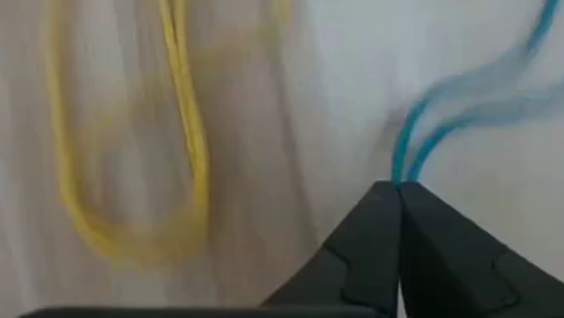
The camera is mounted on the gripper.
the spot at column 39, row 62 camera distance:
5 inches
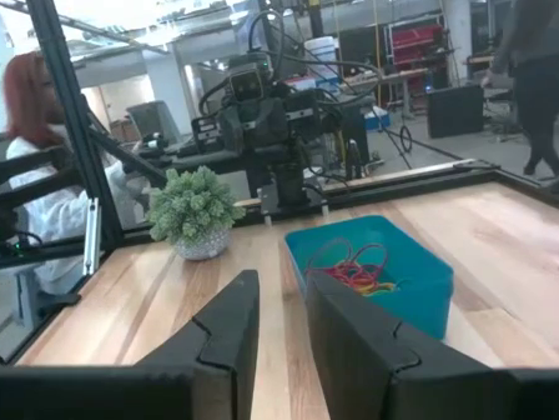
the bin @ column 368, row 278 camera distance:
19 inches
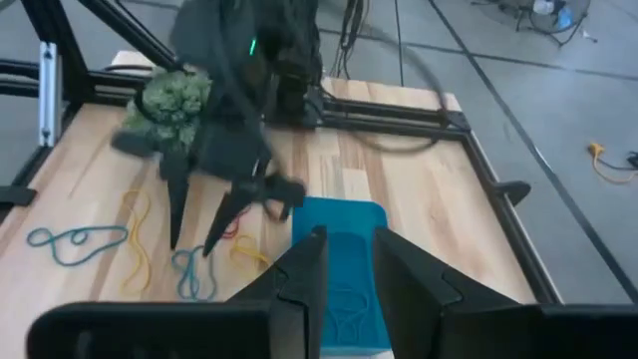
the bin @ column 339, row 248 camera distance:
18 inches
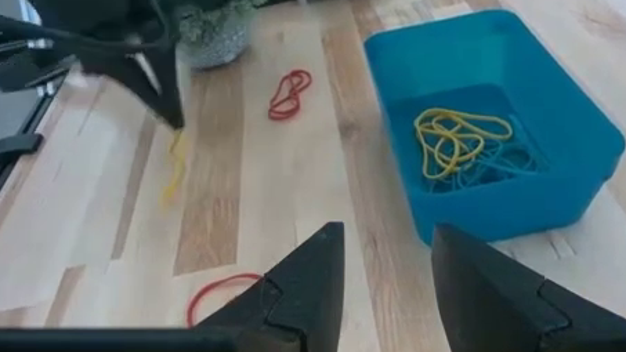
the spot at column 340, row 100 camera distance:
17 inches
